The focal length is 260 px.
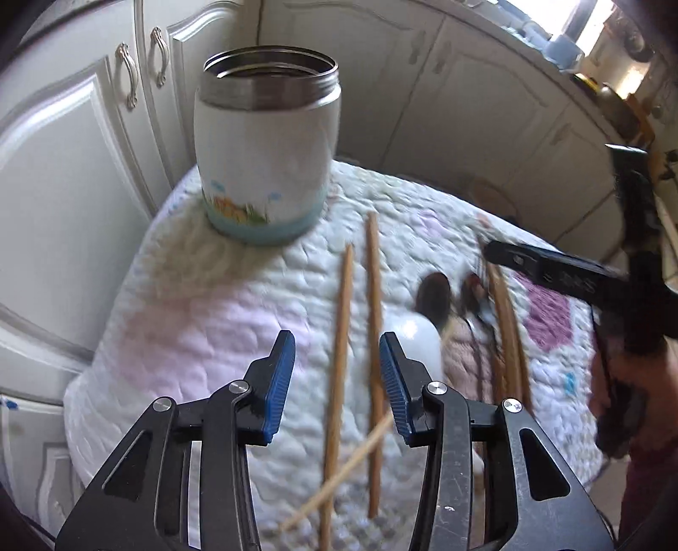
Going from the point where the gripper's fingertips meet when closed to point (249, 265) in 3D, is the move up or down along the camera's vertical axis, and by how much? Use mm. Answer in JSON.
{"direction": "up", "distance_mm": 44}

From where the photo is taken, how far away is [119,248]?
309 millimetres

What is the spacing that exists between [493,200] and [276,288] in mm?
910

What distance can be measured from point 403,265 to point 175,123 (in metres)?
0.47

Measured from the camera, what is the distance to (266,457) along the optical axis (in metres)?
0.13

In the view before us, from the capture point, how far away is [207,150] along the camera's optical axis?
127 mm

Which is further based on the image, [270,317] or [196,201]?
[196,201]

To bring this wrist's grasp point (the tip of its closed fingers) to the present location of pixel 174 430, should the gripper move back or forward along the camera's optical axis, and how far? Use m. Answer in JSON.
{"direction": "back", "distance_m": 0.074}

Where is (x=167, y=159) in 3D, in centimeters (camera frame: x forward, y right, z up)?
(37.6, -31.0, 21.8)

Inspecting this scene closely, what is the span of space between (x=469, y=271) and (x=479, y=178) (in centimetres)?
75.5

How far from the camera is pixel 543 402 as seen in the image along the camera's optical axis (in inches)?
6.98

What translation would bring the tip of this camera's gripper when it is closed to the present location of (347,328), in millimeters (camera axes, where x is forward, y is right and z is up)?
(48, 9, 0)

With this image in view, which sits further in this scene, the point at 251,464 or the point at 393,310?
the point at 393,310

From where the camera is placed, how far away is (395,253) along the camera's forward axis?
0.705ft

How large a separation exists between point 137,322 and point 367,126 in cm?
79.5

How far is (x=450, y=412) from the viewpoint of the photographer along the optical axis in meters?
0.06

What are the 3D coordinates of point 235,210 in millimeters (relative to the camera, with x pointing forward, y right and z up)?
(162, -66, 44)

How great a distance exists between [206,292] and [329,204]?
129mm

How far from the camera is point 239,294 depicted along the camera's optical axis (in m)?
0.17

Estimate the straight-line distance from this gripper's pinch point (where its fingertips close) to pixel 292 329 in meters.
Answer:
0.05

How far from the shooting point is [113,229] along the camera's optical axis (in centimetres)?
28.4

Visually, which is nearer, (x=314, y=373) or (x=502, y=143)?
(x=314, y=373)

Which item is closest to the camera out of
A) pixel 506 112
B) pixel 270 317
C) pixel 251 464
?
pixel 251 464

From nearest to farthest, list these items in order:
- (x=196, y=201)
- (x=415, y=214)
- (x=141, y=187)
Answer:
(x=196, y=201) < (x=415, y=214) < (x=141, y=187)

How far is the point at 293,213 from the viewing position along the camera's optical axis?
17.9 centimetres

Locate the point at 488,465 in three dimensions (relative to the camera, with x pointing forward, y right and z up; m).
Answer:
(0.054, 0.048, -0.058)

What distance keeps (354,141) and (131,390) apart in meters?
0.86
